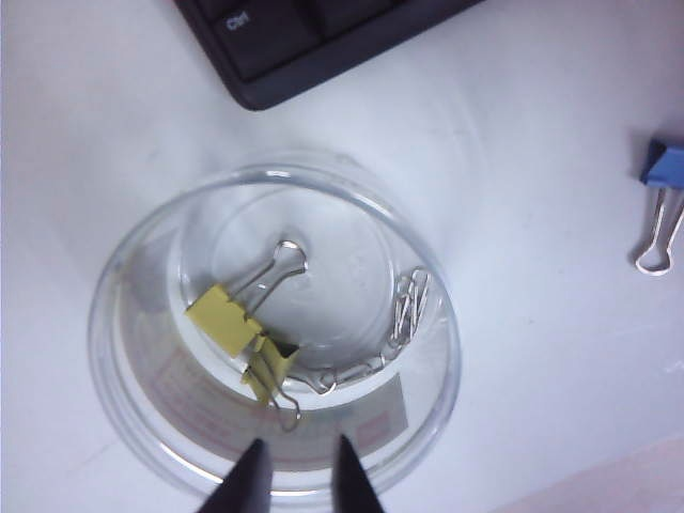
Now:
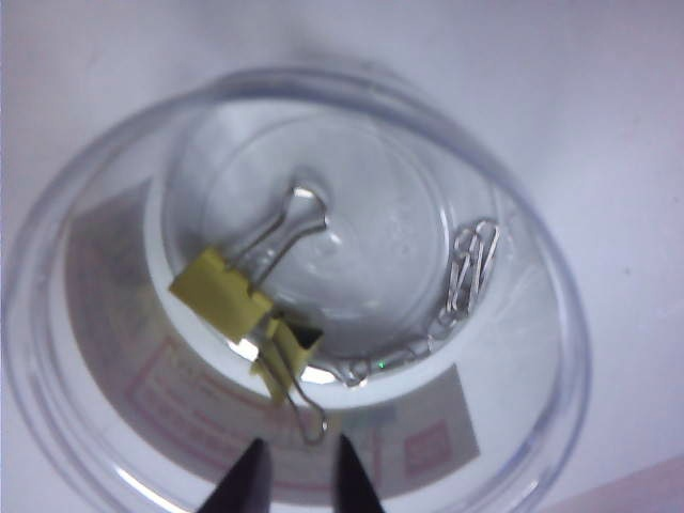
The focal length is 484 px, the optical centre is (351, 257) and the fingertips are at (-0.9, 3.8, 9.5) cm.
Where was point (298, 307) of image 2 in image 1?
[281, 328]
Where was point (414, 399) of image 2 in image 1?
[367, 400]
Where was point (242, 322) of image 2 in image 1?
[238, 340]
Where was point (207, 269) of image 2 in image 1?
[215, 300]
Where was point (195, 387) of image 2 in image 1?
[197, 386]
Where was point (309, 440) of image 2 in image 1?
[285, 429]
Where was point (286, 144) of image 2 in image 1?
[277, 207]
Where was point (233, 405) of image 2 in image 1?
[226, 402]
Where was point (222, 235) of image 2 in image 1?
[228, 274]
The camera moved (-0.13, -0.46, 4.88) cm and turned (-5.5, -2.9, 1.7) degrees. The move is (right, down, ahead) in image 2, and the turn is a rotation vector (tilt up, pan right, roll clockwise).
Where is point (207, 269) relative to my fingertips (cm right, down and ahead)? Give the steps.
Match in image 1: (215, 300)
Lens distortion: small
Without the rotation = (215, 300) rotated by (5.5, 2.9, -1.7) degrees = (242, 257)
Disparity in x = 242 - 207 = 35 px
Pixels from centre = 242 - 351 = -109 px
Depth = (focal length × move right - pixels from centre × move ahead) / disparity = (484 × (-0.13) - (-109) × 4.88) / 35 = (-62.92 - (-531.92)) / 35 = 469 / 35 = 13.4 cm
Right of the camera = (x - centre x) × depth / focal length = (207 - 351) × 13.4 / 484 = -4.0 cm
Down from the camera = (y - centre y) × depth / focal length = (269 - 257) × 13.4 / 484 = 0.3 cm
From the fingertips = (right, down, depth) - fingertips = (-4.0, 0.3, 13.4) - (-0.9, 3.8, 9.5) = (-3.1, -3.5, 3.9) cm
Between the fingers? no
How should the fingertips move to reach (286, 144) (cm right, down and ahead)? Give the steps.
Match in image 1: (277, 207)
Lens distortion: small
Without the rotation = (277, 207) rotated by (5.5, 2.9, -1.7) degrees = (299, 162)
Disparity in y = 162 - 144 = 18 px
Pixels from centre = 162 - 257 = -95 px
Depth = (focal length × move down - pixels from centre × move ahead) / disparity = (484 × (-0.46) - (-95) × 4.88) / 18 = (-222.64 - (-463.6)) / 18 = 240.96 / 18 = 13.4 cm
Right of the camera = (x - centre x) × depth / focal length = (286 - 351) × 13.4 / 484 = -1.8 cm
Down from the camera = (y - centre y) × depth / focal length = (144 - 257) × 13.4 / 484 = -3.1 cm
From the fingertips = (right, down, depth) - fingertips = (-1.8, -3.1, 13.4) - (-0.9, 3.8, 9.5) = (-0.9, -6.9, 3.9) cm
Between the fingers? no
